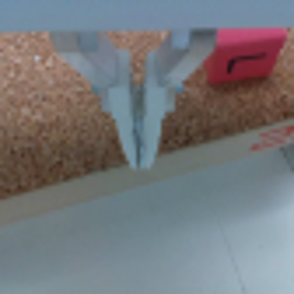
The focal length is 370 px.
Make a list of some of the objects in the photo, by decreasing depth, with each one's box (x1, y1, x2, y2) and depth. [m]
1. cork board: [0, 28, 294, 200], 0.202 m
2. pink block: [203, 28, 287, 84], 0.190 m

